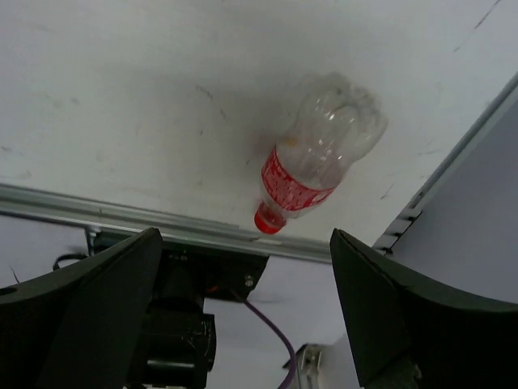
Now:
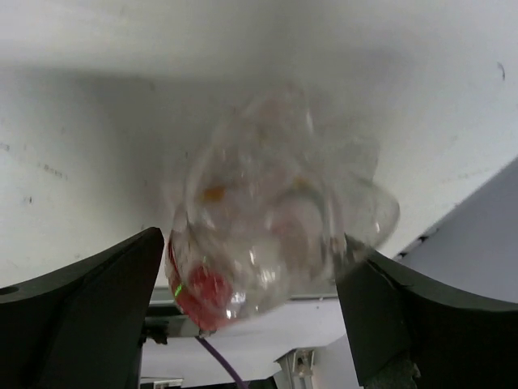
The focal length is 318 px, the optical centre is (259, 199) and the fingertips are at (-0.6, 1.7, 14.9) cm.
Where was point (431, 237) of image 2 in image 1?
[417, 221]
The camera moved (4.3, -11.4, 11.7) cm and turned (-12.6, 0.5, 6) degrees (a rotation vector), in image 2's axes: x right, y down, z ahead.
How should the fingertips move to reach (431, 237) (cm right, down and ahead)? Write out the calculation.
Same point in image 1: (417, 221)
Lens distortion: small
Without the rotation = (417, 221) rotated by (12.6, -0.5, -6) degrees = (414, 134)
Parallax in y = 134 − 237 = -103 px
Pixels from centre = 134 − 199 = -65 px
Depth = (focal length × move down − pixels from centre × move ahead) / parallax = (318 × (-11.4) − (-65) × 11.7) / (-103) = (-3625.2 − (-760.5)) / (-103) = -2864.7 / (-103) = 27.8 cm
Right of the camera ≈ 15.2 cm
Down from the camera ≈ 3.4 cm
From the fingertips = (right, down, depth) − fingertips = (15.2, 3.4, 27.8) − (-0.6, 1.7, 14.9) = (15.8, 1.7, 12.9) cm
Would closing now pinch that exact spot? no
